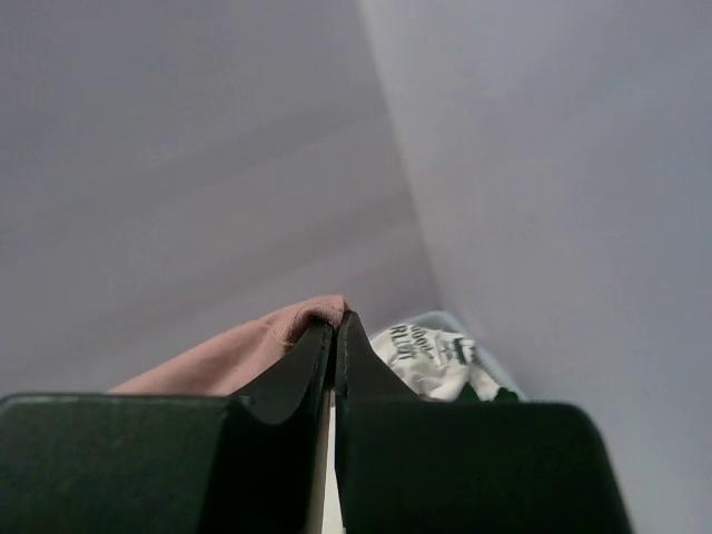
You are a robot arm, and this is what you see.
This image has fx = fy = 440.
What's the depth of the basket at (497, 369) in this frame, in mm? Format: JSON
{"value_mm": 714}
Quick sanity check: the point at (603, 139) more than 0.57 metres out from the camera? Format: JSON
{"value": false}
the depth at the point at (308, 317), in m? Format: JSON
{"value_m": 0.140}
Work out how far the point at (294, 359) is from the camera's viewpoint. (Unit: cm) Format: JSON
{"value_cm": 9.9}
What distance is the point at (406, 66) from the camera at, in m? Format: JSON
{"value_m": 0.576}
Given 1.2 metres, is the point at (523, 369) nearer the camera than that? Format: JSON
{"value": true}
